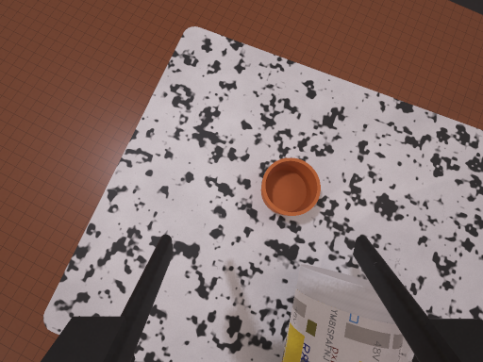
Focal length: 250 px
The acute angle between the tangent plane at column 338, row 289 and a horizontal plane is 35°.
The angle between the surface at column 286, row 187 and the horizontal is 0°.
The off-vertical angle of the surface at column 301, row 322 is 21°.
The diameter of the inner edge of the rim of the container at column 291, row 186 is 0.037m.
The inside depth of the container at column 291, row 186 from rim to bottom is 0.021m.
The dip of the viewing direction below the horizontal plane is 79°.
